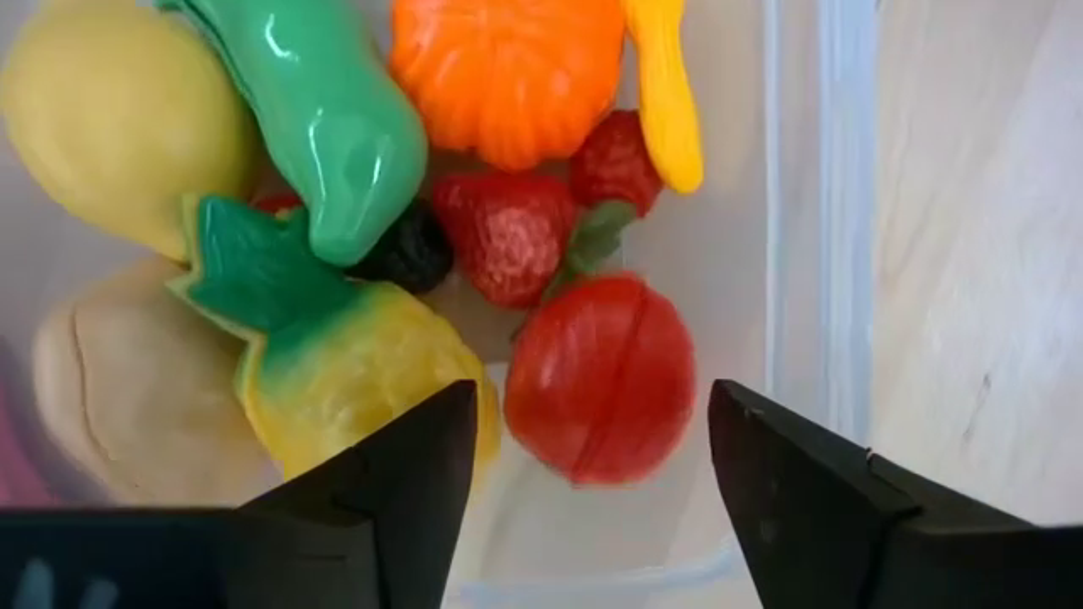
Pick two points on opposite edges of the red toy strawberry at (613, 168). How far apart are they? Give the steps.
Real span ≈ 1.9 cm
Edges: (571, 183), (649, 156)
Span in pixels = √((649 - 571)² + (183 - 156)²) = 83 px
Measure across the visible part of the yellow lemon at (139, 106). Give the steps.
Real span ≈ 4.2 cm
Edges: (50, 196), (203, 43)
Span in pixels = √((203 - 50)² + (196 - 43)²) = 216 px
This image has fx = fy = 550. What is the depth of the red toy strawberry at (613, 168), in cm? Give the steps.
Depth = focal length · real span / span in pixels = 550 · 1.9 / 83 = 12.6 cm
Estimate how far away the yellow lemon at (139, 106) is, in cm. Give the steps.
Depth = focal length · real span / span in pixels = 550 · 4.2 / 216 = 10.7 cm
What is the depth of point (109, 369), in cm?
10.1
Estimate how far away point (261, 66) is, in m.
0.103
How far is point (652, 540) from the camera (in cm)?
16.0
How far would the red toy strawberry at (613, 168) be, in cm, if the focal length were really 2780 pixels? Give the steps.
Depth = focal length · real span / span in pixels = 2780 · 1.9 / 83 = 63.6 cm
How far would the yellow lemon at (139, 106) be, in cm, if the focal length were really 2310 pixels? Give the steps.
Depth = focal length · real span / span in pixels = 2310 · 4.2 / 216 = 44.9 cm
